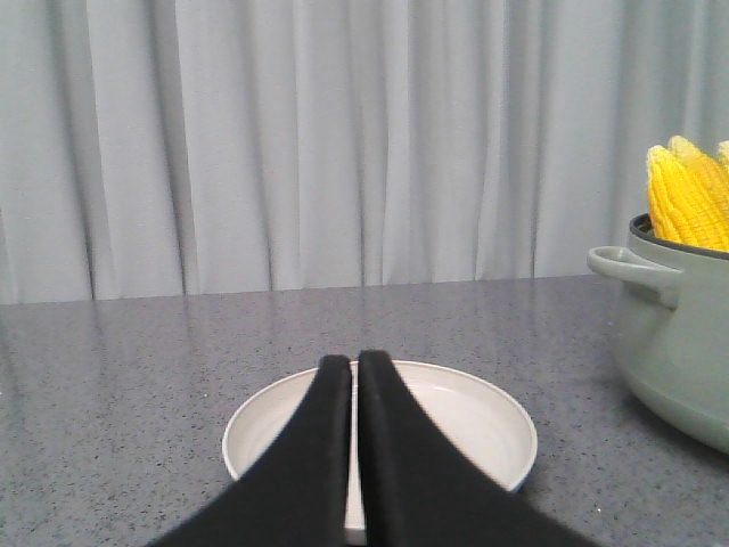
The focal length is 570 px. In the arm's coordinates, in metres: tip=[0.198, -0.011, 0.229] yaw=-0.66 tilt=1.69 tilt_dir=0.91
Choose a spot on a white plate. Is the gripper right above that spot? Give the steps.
White plate: pixel (491, 429)
Spot straight below the gripper: below the image
Error right in the image: about 0.091 m
Error up in the image: about 0.222 m
Image right, in the arm's axes = (cos(yaw), sin(yaw)) = (cos(-0.66), sin(-0.66)) = (0.790, -0.613)
Image up, in the arm's axes = (-sin(yaw), cos(yaw)) = (0.613, 0.790)
Move = error right * image right + error up * image up = 0.091 * (0.790, -0.613) + 0.222 * (0.613, 0.790) = (0.208, 0.120) m
New position = tip + move = (0.198, -0.011) + (0.208, 0.120) = (0.406, 0.109) m
Length of the move = sqrt(0.208^2 + 0.120^2) = 0.240 m
Lined up (within 0.02 m)? 0.240 >= 0.02, so no
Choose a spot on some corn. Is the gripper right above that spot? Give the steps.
Corn: pixel (688, 194)
Spot straight below the gripper: below the image
Error right in the image: about 0.245 m
Error up in the image: about 0.294 m
Image right, in the arm's axes = (cos(yaw), sin(yaw)) = (cos(-0.66), sin(-0.66)) = (0.790, -0.613)
Image up, in the arm's axes = (-sin(yaw), cos(yaw)) = (0.613, 0.790)
Move = error right * image right + error up * image up = 0.245 * (0.790, -0.613) + 0.294 * (0.613, 0.790) = (0.374, 0.082) m
New position = tip + move = (0.198, -0.011) + (0.374, 0.082) = (0.572, 0.071) m
Length of the move = sqrt(0.374^2 + 0.082^2) = 0.383 m
Lined up (within 0.02 m)? 0.383 >= 0.02, so no
